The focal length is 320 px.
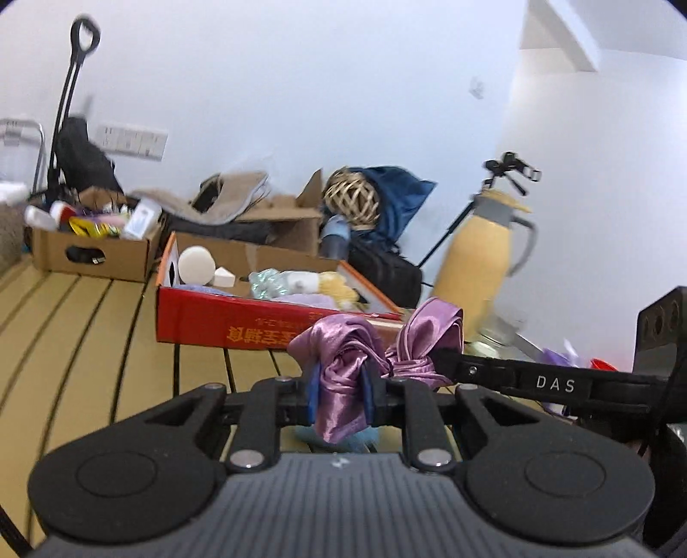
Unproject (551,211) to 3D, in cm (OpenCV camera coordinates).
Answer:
(154.5, -55.3, 195.2)

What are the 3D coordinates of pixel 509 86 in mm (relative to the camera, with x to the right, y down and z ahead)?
(879, -1055, 1279)

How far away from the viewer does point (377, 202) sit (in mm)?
1046

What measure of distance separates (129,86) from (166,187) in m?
0.392

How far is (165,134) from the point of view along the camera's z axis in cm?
83.8

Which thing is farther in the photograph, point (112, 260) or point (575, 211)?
point (575, 211)

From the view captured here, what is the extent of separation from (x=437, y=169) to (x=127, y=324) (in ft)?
4.327

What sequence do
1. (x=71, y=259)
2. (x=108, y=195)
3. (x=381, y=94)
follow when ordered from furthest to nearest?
(x=381, y=94)
(x=108, y=195)
(x=71, y=259)

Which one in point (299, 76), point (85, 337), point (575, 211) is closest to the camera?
point (85, 337)

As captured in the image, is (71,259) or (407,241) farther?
(407,241)

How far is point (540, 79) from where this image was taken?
1984 millimetres

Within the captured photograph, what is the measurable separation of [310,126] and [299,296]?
0.814 meters

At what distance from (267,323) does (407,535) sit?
348mm

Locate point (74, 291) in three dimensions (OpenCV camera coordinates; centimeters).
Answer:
(-38.5, 0.7, 33.9)

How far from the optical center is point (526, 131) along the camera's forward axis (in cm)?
213.4

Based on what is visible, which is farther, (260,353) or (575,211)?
(575,211)

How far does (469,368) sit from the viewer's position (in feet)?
0.719

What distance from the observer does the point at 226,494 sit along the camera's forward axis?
4.8 cm

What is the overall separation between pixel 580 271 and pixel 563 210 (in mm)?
465

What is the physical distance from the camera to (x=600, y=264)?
1.625 metres

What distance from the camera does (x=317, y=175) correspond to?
0.808m

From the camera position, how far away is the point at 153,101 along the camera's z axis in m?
0.769

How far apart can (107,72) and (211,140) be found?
1.565 ft
